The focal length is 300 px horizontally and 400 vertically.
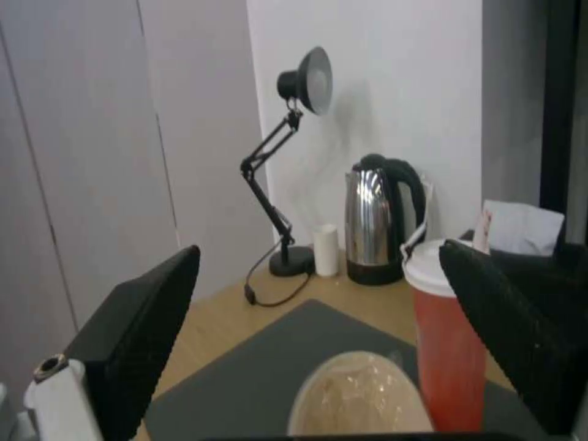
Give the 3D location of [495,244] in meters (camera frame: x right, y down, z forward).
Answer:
(0.384, 0.030, 0.570)

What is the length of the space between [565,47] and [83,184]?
1.379 meters

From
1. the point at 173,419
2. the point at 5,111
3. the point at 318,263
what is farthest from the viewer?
the point at 5,111

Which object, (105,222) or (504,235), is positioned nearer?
(504,235)

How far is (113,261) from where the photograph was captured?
3.693 ft

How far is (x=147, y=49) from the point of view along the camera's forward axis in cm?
108.0

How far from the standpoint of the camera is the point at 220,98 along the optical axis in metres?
1.193

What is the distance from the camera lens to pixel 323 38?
901mm

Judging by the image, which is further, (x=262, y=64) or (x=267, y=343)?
(x=262, y=64)

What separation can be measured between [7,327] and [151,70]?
2.752 feet

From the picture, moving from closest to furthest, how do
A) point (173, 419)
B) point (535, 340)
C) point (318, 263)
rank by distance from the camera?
point (535, 340) → point (173, 419) → point (318, 263)

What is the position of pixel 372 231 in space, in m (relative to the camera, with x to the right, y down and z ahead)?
(0.185, 0.015, 0.720)

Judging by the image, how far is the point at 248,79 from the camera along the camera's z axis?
1221mm

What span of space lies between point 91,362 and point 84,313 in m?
1.302

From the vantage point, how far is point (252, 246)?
1320mm

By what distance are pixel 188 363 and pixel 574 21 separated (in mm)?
876

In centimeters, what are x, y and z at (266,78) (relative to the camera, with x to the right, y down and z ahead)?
(-11.9, -42.9, 117.3)

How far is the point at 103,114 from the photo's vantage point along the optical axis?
1056mm

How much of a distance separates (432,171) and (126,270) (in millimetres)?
1104

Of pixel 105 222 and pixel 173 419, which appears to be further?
pixel 105 222

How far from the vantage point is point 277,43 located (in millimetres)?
1076

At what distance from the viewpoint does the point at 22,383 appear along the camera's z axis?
106.0 centimetres

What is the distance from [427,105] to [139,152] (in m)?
0.994
